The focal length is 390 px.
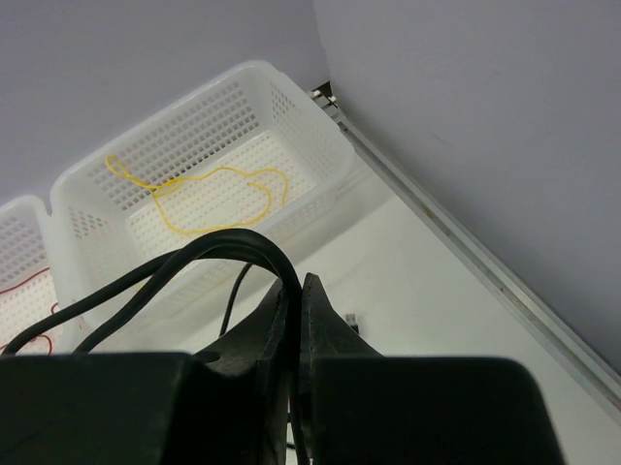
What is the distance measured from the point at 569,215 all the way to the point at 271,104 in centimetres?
40.6

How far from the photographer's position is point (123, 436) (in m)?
0.030

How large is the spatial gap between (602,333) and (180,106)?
57.0cm

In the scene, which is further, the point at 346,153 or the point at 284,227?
the point at 284,227

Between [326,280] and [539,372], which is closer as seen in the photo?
[539,372]

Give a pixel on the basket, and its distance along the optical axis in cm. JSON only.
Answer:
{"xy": [306, 120], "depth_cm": 48.9}

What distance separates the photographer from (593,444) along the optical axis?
1.125 ft

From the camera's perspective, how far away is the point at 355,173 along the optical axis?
1.776ft

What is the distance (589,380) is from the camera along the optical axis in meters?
0.370

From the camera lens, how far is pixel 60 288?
1.386ft

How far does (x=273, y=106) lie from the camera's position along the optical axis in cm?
55.9

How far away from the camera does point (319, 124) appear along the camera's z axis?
0.459 meters

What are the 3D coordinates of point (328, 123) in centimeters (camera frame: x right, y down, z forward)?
(1.9, -13.3, 45.4)

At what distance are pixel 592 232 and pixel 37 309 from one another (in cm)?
67.4

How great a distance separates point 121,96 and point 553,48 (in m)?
0.480

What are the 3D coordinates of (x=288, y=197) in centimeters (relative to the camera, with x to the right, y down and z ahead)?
(-3.3, -5.4, 53.9)

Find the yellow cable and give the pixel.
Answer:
(160, 190)

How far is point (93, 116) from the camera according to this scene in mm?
494

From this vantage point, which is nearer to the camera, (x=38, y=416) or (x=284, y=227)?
(x=38, y=416)
